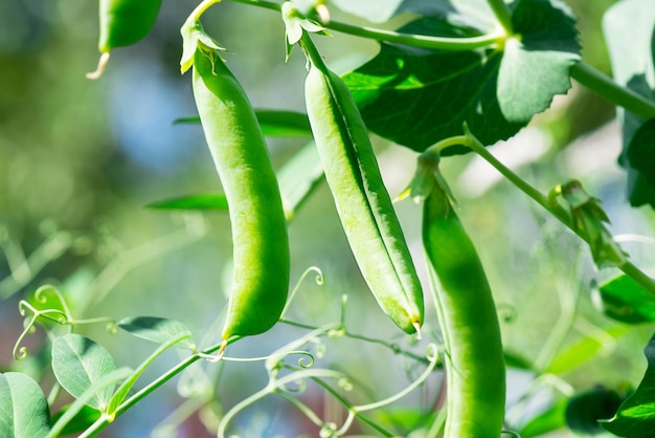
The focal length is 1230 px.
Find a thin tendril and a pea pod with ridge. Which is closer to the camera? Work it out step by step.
Thin tendril: pixel (407, 390), depth: about 32.2 cm
Pea pod with ridge: pixel (245, 196), depth: about 27.8 cm
Depths: 27.8 < 32.2
Closer: pea pod with ridge
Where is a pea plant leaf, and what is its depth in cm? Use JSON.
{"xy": [585, 350], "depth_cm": 43.5}
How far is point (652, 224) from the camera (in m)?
0.578
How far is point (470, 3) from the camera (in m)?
0.386
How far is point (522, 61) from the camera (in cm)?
36.0
